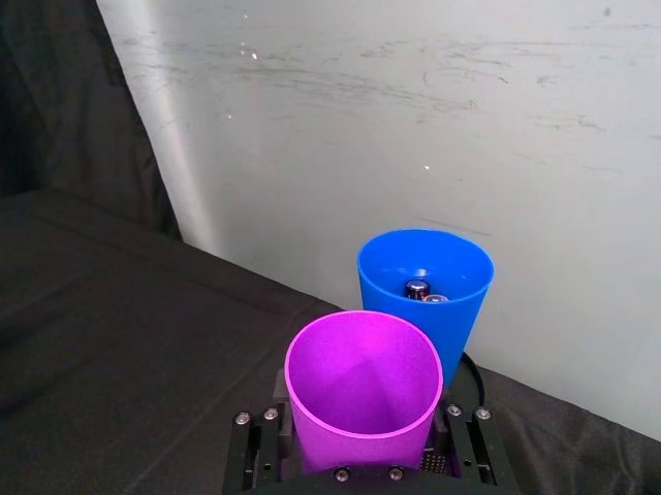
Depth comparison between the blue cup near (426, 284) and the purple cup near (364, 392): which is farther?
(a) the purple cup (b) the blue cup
(b)
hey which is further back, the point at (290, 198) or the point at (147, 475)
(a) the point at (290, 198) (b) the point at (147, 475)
(a)
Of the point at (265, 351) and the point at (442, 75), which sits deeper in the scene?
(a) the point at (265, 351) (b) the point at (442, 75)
(b)
